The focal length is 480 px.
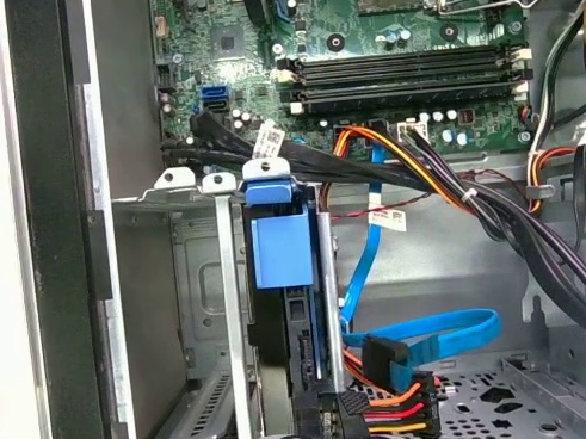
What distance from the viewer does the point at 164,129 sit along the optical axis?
1.035 ft

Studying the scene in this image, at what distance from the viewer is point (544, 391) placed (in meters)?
0.259

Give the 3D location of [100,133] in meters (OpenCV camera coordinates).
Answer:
(-0.068, -0.031, 0.168)

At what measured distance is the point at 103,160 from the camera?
16.8 cm

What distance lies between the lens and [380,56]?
1.016 ft

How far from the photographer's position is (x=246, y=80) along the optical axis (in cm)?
31.7

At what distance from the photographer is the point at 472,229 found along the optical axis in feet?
1.088

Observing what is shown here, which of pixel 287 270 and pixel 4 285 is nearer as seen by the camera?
pixel 287 270

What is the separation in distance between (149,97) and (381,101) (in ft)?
0.477

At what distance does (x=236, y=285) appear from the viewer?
0.180 metres

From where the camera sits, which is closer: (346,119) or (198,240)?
(346,119)

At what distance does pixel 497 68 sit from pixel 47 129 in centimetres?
26.7

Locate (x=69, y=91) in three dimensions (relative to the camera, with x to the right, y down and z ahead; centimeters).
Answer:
(-7.6, -4.4, 16.3)

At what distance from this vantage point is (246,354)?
18.2cm

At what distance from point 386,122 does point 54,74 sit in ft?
0.658

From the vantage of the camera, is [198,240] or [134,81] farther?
[198,240]

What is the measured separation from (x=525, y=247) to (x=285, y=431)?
0.145m

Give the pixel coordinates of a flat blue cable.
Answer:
(424, 345)
